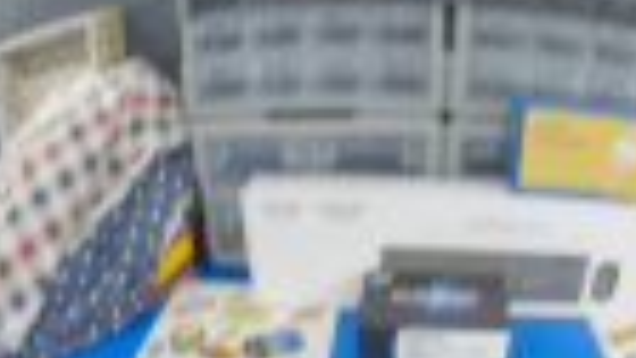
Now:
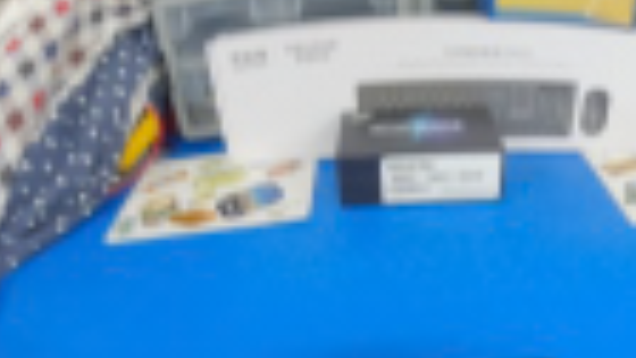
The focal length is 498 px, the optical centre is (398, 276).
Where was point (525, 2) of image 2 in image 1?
[548, 179]
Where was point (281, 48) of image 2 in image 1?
[312, 202]
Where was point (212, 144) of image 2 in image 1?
[241, 274]
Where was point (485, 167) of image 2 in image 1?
[492, 344]
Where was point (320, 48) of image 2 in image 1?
[349, 207]
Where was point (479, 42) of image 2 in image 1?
[500, 216]
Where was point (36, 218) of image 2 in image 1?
[70, 325]
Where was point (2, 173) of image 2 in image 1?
[38, 279]
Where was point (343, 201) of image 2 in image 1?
out of view
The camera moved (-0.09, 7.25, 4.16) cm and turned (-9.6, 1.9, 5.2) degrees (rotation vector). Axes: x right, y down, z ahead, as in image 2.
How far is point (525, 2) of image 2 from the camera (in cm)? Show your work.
In image 1: (548, 179)
Lens distortion: too large to triangulate
Depth ≈ 40.2 cm
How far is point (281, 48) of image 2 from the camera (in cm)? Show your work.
In image 1: (312, 202)
Lens distortion: too large to triangulate
Depth ≈ 43.2 cm
